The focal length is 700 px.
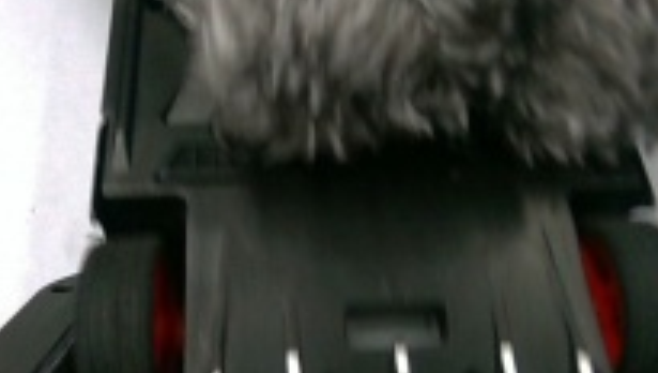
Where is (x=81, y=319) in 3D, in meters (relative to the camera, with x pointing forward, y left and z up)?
(0.067, 0.024, -0.013)

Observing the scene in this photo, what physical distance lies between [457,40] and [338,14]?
0.039ft

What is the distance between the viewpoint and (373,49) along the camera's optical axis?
0.06 m

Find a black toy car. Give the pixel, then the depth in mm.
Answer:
[386, 358], 66 mm

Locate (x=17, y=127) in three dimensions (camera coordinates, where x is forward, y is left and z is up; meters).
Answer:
(0.127, 0.057, 0.011)

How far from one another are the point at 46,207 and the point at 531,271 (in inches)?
3.30

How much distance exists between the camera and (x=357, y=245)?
7.1 centimetres

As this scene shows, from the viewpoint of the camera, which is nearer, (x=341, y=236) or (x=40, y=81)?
(x=341, y=236)

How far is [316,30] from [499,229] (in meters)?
0.03

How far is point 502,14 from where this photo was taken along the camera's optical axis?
7.1cm

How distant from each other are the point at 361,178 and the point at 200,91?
0.070ft

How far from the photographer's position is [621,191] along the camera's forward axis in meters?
0.08

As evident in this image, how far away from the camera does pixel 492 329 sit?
0.07 meters

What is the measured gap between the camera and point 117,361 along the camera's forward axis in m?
0.07

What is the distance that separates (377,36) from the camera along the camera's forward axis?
0.06 m

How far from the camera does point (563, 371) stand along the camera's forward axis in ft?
0.22

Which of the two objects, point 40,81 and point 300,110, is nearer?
point 300,110

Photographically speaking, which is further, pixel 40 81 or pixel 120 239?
pixel 40 81
